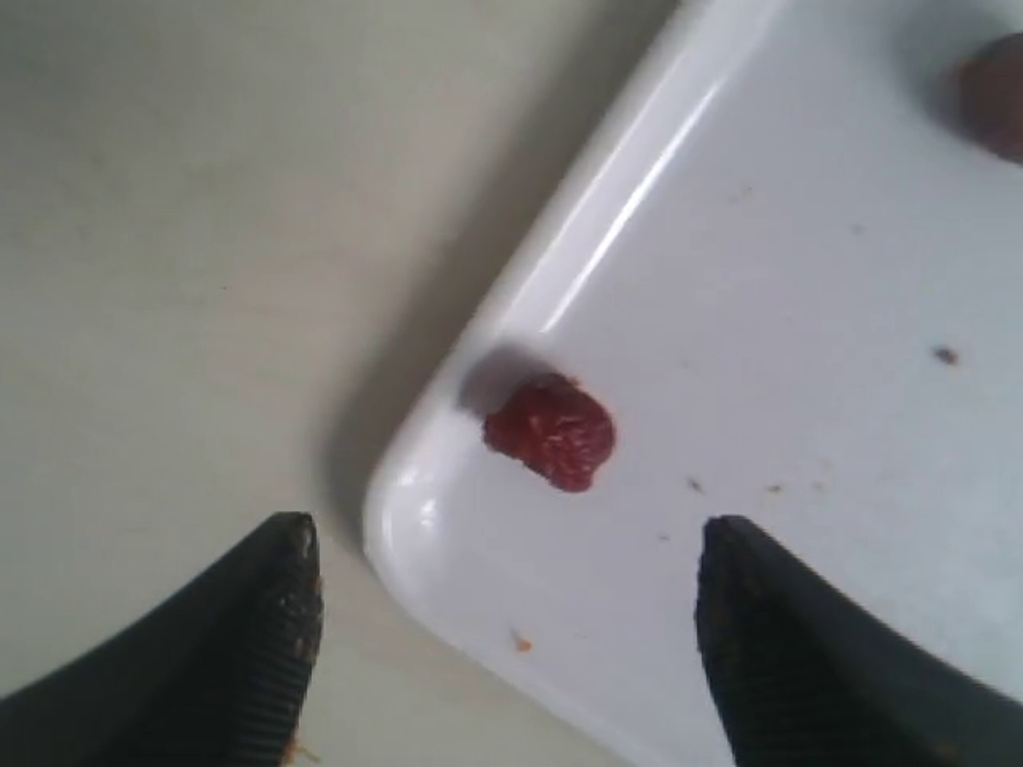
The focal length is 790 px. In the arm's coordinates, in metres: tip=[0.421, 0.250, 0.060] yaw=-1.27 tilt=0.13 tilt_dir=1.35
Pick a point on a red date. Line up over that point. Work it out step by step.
Red date: at (549, 429)
Spot straight below the gripper: (531, 423)
Error right in the image ~ 0.004 m
Error up in the image ~ -0.001 m
Image right, in the arm's axes = (cos(yaw), sin(yaw)) = (cos(-1.27), sin(-1.27)) = (0.296, -0.955)
Image up, in the arm's axes = (-sin(yaw), cos(yaw)) = (0.955, 0.296)
Move = error right * image right + error up * image up = 0.004 * (0.296, -0.955) + (-0.001) * (0.955, 0.296) = (0.000, -0.004) m
Target = tip + move = (0.421, 0.250) + (0.000, -0.004) = (0.421, 0.246) m
Distance to move = sqrt(0.000**2 + (-0.004)**2) = 0.004 m
Lined up to begin with (within 0.02 m)? 0.004 < 0.02, so yes
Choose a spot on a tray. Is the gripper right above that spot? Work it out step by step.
Tray: at (798, 320)
Spot straight below the gripper: (531, 423)
Error right in the image ~ 0.060 m
Error up in the image ~ 0.020 m
Image right, in the arm's axes = (cos(yaw), sin(yaw)) = (cos(-1.27), sin(-1.27)) = (0.296, -0.955)
Image up, in the arm's axes = (-sin(yaw), cos(yaw)) = (0.955, 0.296)
Move = error right * image right + error up * image up = 0.060 * (0.296, -0.955) + 0.020 * (0.955, 0.296) = (0.037, -0.051) m
Target = tip + move = (0.421, 0.250) + (0.037, -0.051) = (0.458, 0.199) m
Distance to move = sqrt(0.037**2 + (-0.051)**2) = 0.063 m
Lined up (within 0.02 m)? 0.063 >= 0.02, so no
